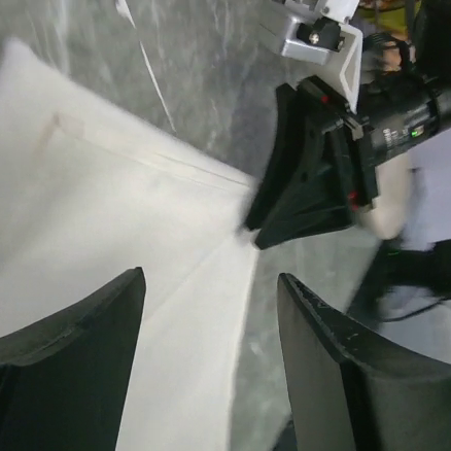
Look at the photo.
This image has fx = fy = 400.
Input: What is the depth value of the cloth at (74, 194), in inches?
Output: Around 9.2 in.
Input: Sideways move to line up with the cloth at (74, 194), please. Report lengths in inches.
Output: Best guess: 3.2 in to the left.
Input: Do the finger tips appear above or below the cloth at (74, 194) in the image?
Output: In the image, the finger tips are below the cloth at (74, 194).
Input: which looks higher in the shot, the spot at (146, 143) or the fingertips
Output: The spot at (146, 143) is higher in the shot.
